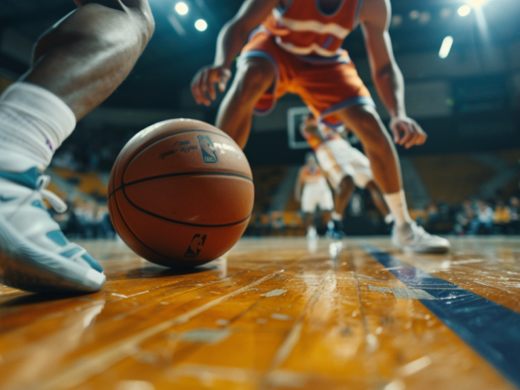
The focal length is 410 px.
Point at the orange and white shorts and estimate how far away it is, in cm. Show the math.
Pixel: (308, 79)
Edge pixels: (242, 52), (374, 106)
Apparent span = sqrt((374 - 242)^2 + (106 - 52)^2) = 143 px
Physical span: about 46.6 cm
Distance = focal length * physical span / apparent span = 410 * 46.6 / 143 = 133.6 cm
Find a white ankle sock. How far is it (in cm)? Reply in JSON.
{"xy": [24, 128], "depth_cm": 51.5}
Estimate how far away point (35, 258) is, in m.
0.489
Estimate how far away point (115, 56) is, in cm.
57.5
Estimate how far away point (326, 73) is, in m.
1.329
